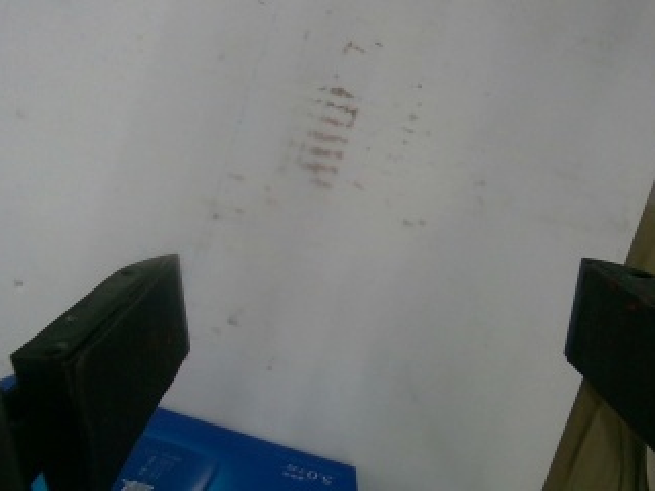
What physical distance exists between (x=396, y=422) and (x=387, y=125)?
217mm

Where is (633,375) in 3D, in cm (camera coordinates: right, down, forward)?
(5.3, 2.3, 7.6)

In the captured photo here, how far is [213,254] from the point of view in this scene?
1.050ft

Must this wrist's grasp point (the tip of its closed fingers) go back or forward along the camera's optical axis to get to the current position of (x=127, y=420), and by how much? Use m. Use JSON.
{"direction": "back", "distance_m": 0.040}

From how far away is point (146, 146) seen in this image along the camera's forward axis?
0.317m

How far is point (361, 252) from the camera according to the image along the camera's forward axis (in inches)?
12.70

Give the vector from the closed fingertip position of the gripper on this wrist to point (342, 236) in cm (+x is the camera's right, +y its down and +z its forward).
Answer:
(0.1, -1.4, 20.9)

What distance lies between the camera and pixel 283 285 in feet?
1.055

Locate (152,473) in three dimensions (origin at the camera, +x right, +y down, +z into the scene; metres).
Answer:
(-0.101, 0.132, 0.255)

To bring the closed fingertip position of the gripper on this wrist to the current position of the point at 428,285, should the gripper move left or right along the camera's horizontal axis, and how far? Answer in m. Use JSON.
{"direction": "right", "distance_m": 0.063}

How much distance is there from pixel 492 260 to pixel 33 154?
0.339 metres

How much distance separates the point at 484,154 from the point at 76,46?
30.3cm

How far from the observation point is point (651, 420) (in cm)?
7.2

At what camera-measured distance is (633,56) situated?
1.095 ft

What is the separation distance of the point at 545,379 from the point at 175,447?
0.867 ft

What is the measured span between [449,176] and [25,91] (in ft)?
1.015

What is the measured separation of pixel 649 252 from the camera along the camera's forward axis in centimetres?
42.9

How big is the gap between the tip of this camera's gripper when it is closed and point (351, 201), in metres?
0.212

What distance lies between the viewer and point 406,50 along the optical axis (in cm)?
32.6

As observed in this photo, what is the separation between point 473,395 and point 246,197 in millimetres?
221

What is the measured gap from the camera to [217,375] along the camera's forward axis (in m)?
0.322

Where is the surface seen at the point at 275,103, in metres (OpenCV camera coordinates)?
(-0.037, -0.102, 0.319)
